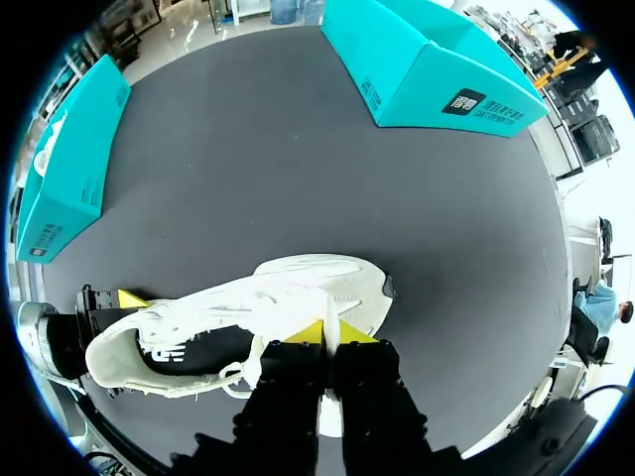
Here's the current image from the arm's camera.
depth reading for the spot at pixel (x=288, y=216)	0.206 m
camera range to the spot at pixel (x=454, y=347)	0.217 m
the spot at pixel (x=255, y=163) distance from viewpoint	0.206 m
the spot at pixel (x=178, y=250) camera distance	0.184 m
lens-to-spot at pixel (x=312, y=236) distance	0.207 m
